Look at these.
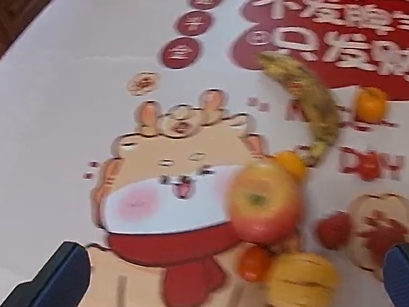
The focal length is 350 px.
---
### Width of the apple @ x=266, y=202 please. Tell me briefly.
6.1 cm wide.

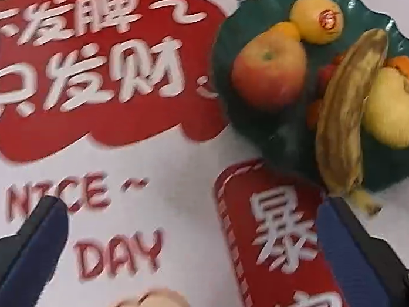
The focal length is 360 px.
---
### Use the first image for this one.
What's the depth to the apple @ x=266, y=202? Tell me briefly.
Roughly 26.5 cm.

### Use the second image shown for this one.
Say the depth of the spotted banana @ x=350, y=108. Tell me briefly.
The spotted banana @ x=350, y=108 sits about 25.7 cm away.

